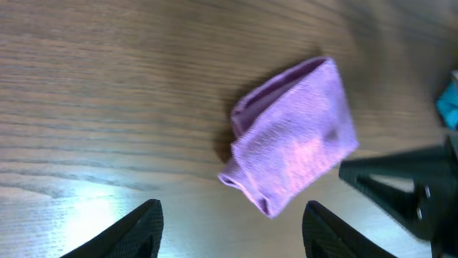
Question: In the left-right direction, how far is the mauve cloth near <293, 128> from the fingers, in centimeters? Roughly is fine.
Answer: Right by 7 centimeters

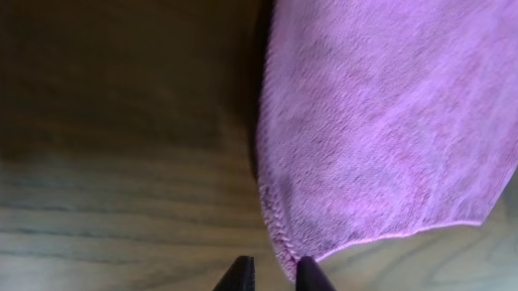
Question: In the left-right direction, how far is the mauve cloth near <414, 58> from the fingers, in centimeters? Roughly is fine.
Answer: Right by 7 centimeters

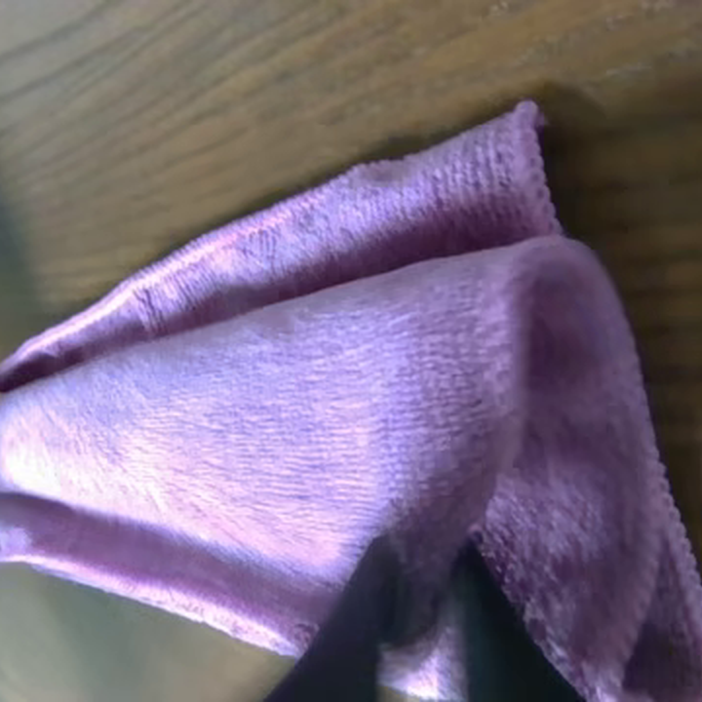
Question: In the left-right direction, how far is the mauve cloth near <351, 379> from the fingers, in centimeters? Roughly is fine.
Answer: Left by 1 centimeter

